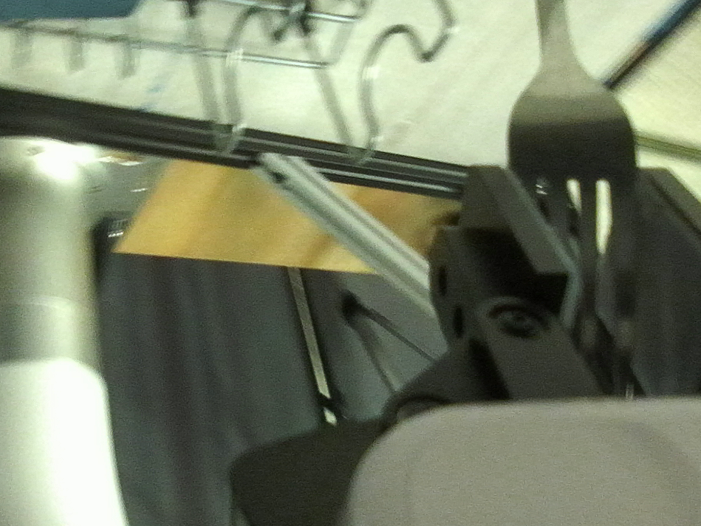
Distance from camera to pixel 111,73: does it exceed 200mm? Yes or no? yes
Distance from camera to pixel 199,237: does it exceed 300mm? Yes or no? yes
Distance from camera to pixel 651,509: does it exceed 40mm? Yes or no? yes
